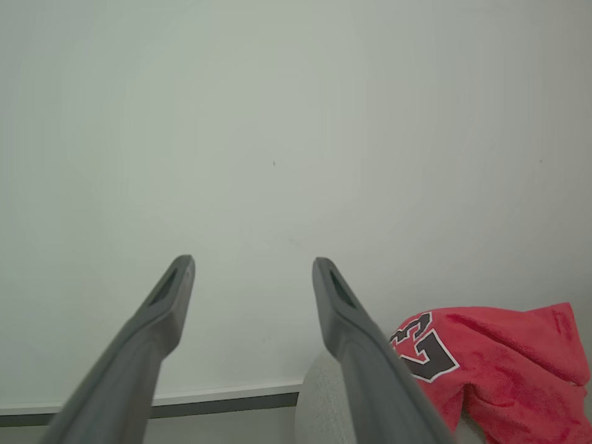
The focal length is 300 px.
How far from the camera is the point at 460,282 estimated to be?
714 millimetres

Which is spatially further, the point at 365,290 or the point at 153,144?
the point at 365,290

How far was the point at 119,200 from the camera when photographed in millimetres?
577

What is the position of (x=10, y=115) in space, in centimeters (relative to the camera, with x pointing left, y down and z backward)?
(54.4, -20.9, -51.5)

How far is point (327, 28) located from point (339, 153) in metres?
0.218

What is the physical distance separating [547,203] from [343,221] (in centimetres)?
43.4

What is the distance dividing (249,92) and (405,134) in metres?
0.309

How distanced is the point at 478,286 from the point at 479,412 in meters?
0.524

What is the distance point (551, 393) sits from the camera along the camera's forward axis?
0.244 meters

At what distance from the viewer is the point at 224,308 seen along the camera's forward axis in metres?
0.656

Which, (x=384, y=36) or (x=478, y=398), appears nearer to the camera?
(x=478, y=398)

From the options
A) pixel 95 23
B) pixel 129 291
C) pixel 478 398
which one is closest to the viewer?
pixel 478 398

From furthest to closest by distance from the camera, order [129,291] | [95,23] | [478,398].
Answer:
[129,291] > [95,23] > [478,398]

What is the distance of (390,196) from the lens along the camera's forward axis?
0.649 m

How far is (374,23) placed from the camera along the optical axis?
22.55 inches

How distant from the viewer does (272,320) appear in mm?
677

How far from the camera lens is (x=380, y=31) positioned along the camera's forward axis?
57.7 cm

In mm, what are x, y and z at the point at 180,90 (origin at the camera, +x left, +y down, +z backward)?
(215, -243, -553)

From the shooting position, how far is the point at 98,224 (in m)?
0.580

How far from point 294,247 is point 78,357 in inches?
22.79

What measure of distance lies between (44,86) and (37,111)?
1.96 inches

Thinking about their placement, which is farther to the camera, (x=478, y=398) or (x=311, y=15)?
(x=311, y=15)

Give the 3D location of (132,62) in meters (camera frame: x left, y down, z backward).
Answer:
(0.295, -0.290, -0.530)
